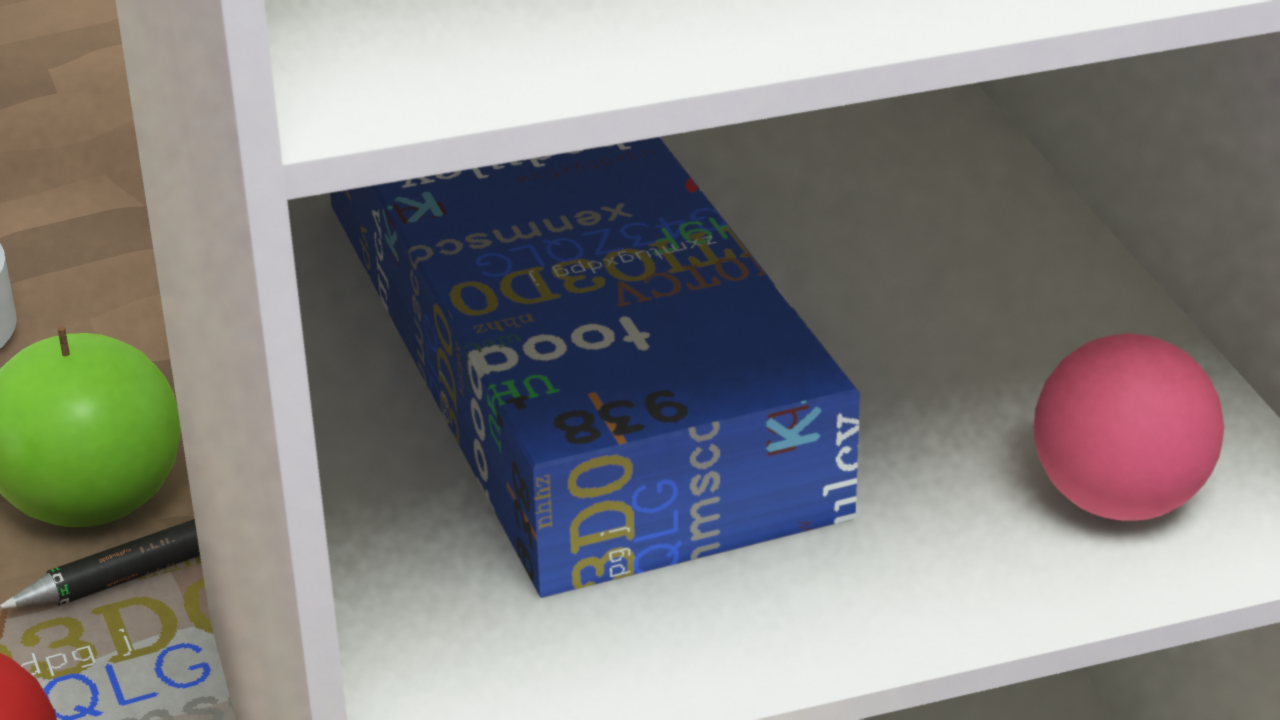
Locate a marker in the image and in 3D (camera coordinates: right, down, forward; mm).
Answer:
(111, 567), at (-171, 67, 808)

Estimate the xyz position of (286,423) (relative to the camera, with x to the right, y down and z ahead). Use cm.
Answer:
(-6.4, 1.1, 45.0)

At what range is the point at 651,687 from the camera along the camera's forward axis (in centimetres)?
53.5

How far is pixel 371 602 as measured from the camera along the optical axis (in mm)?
561

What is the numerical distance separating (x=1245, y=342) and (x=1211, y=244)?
1.05 inches

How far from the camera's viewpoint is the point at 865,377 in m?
0.630

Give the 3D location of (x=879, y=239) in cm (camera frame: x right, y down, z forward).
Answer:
(6.5, -3.3, 68.4)

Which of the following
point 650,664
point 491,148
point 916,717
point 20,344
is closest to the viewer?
point 491,148

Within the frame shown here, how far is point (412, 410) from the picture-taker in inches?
24.48

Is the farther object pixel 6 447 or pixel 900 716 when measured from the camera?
pixel 6 447

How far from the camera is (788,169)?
0.717 metres

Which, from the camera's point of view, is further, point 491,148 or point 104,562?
point 104,562

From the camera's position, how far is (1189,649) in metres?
0.686

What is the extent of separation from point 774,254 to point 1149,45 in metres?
0.226

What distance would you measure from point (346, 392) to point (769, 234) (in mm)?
131

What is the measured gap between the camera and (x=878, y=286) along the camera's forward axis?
66.5cm

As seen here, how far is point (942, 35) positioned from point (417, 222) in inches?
7.98

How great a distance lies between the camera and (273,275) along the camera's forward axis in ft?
1.419
